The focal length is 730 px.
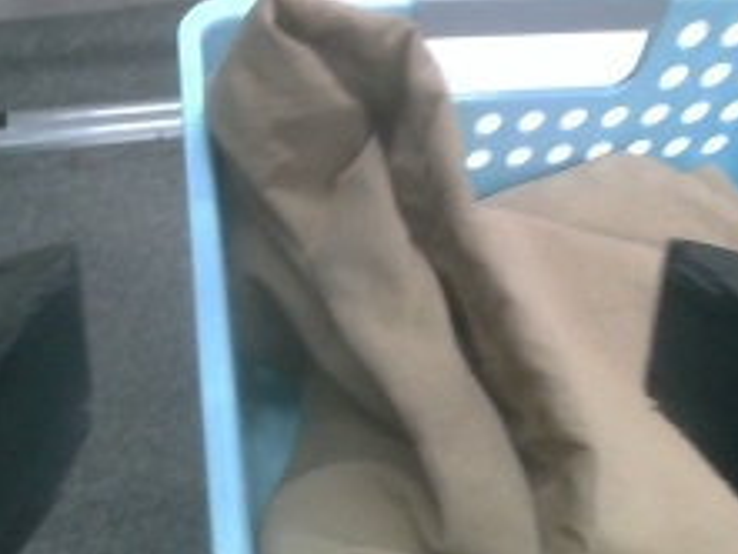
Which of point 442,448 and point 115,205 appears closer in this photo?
point 442,448

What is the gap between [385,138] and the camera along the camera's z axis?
0.147m

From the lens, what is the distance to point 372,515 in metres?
0.132

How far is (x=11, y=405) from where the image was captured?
7.0cm

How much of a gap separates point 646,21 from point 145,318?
0.864 meters

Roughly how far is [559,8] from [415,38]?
0.099m

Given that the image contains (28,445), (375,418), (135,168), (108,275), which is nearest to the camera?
(28,445)

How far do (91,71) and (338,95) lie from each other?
125.1 cm

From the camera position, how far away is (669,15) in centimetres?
22.6

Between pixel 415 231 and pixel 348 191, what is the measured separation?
1.6 cm

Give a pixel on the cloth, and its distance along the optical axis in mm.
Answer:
(375, 221), 145 mm

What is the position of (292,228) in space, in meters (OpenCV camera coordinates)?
(-0.016, -0.010, 0.149)

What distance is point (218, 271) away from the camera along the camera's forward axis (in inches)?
5.54

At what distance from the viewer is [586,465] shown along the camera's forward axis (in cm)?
12.7

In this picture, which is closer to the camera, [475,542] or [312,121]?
[475,542]

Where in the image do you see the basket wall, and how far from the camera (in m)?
[208, 338], 0.132 m

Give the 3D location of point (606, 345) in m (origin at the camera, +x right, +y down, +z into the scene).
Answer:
(0.066, 0.019, 0.212)

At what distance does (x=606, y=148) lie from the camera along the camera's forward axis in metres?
0.262

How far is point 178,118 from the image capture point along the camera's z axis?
119.9 cm
